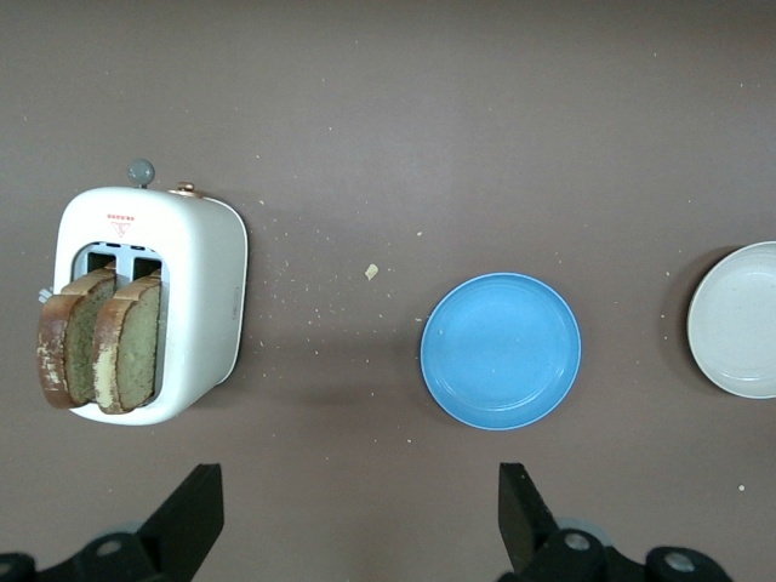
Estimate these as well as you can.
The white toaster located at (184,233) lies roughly 13in from the fingertips.
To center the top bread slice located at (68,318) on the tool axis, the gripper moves 9in to the left and 1in up.
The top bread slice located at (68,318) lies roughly 12in from the fingertips.
